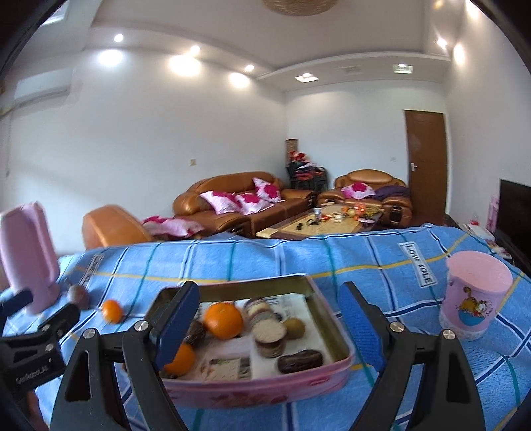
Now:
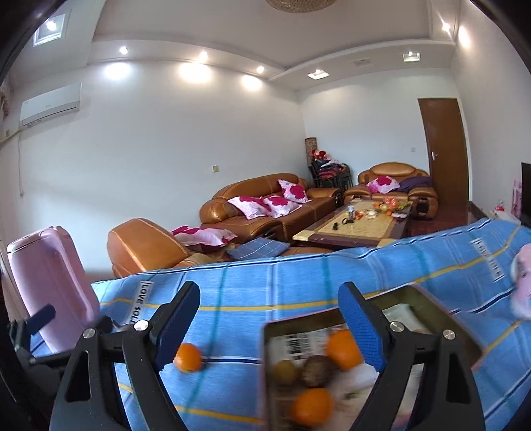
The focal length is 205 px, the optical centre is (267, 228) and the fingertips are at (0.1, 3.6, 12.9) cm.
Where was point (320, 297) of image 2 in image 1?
[221, 276]
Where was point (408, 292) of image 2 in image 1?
[302, 283]
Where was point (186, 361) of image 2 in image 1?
[109, 312]
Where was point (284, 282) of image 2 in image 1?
[195, 261]
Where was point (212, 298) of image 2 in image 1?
[141, 269]
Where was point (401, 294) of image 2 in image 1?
[295, 284]
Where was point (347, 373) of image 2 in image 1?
[223, 342]
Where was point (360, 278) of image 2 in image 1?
[259, 265]
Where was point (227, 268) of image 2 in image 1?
[157, 246]
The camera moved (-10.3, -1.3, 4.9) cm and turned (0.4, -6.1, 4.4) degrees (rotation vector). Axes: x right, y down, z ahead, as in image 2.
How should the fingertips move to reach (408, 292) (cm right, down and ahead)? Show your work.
In image 1: (302, 283)
Lens distortion: too large to triangulate
Depth ≈ 20.9 cm
Right of the camera ≈ 18.2 cm
Down from the camera ≈ 8.4 cm
From the fingertips = (right, down, depth) - fingertips = (18.2, 8.4, 20.9) - (0.1, 3.6, 12.9) = (18.1, 4.8, 8.0) cm
Between the fingers? no
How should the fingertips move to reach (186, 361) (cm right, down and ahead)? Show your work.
In image 1: (109, 312)
Lens distortion: too large to triangulate
Depth ≈ 18.3 cm
Right of the camera ≈ -9.3 cm
Down from the camera ≈ 15.2 cm
From the fingertips = (right, down, depth) - fingertips = (-9.3, 15.2, 18.3) - (0.1, 3.6, 12.9) = (-9.4, 11.6, 5.4) cm
Between the fingers? no
